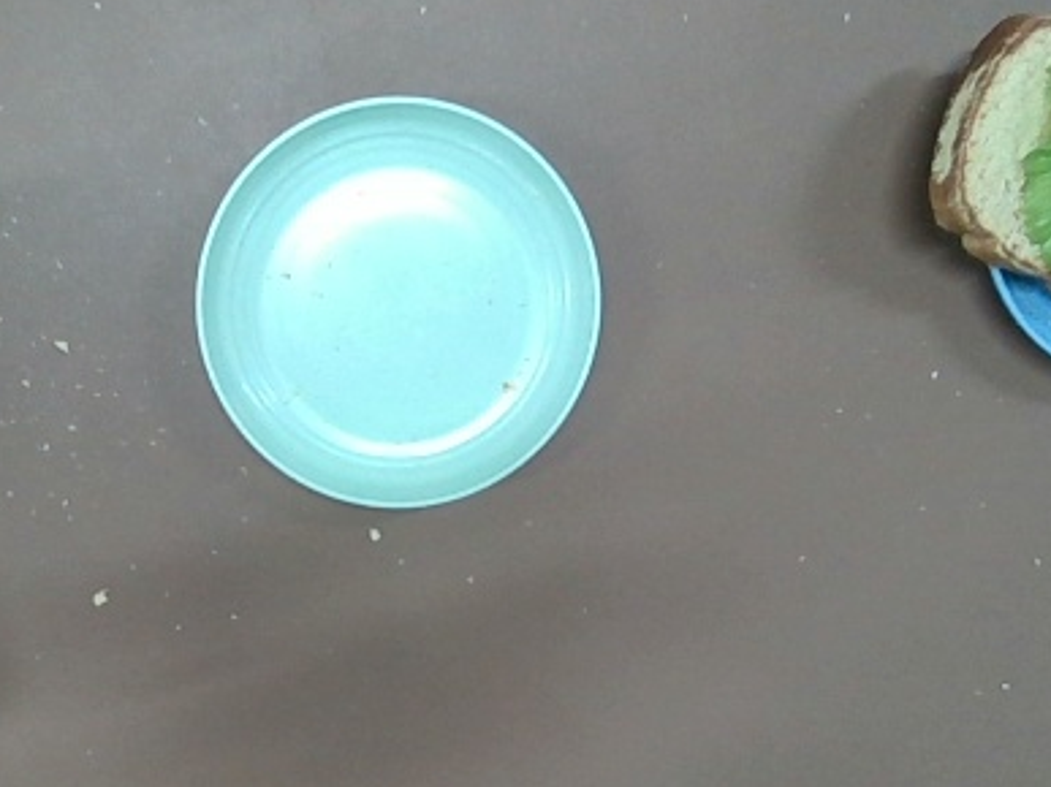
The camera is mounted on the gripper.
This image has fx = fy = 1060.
To reach the plate at (397, 286), which way would the slice need to slide across the image, right or left?
Answer: Left
Estimate the width of the plate at (397, 286): is it above 15 cm? Yes or no?
Answer: Yes
Toward the plate at (397, 286) in the image: is the slice moved up or down?
Answer: Down
